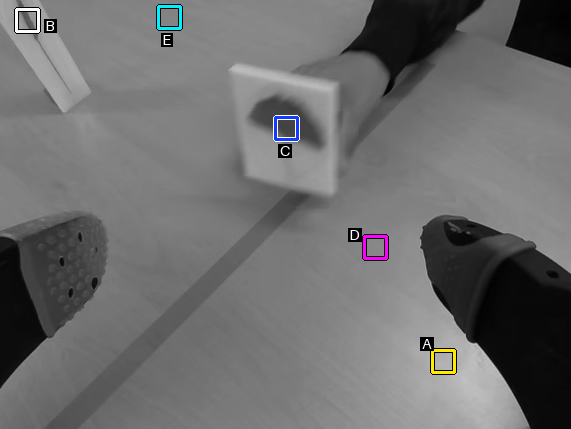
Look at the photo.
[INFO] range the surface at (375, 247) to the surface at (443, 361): 11.4 centimeters
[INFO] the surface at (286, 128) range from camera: 31.0 centimeters
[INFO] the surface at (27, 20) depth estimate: 41.4 centimeters
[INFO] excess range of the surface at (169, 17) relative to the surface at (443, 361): 32.3 centimeters
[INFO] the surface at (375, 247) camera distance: 36.5 centimeters
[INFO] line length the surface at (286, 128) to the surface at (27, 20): 31.9 centimeters
